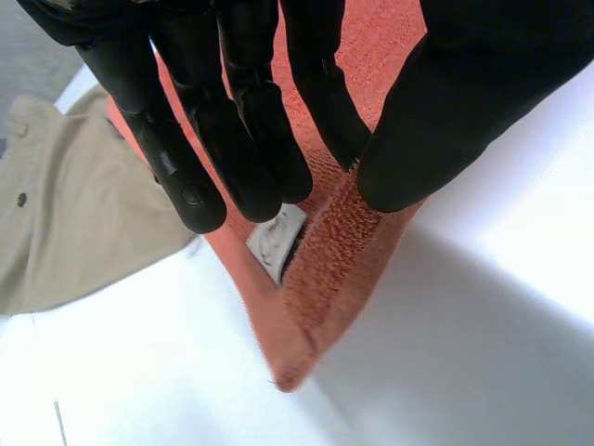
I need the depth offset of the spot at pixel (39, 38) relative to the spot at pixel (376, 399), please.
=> around 43.1 centimeters
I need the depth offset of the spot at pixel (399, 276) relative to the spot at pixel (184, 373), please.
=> around -5.9 centimeters
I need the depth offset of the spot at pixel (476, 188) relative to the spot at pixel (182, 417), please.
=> around -5.5 centimeters
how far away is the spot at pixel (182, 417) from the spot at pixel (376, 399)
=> around 13.2 centimeters
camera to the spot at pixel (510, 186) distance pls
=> around 17.1 centimeters
